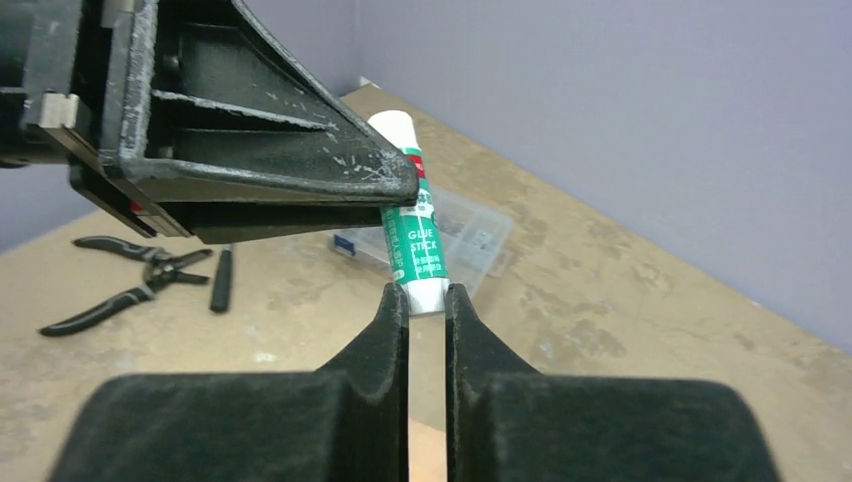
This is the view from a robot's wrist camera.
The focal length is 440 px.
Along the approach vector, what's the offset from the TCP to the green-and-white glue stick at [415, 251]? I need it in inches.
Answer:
0.6 inches.
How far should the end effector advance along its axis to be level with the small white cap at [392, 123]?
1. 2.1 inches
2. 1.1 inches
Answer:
1
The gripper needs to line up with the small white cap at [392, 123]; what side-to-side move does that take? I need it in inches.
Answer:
0.5 inches left.
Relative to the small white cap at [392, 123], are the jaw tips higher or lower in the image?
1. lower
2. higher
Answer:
1
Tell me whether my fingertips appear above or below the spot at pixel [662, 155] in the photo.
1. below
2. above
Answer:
1
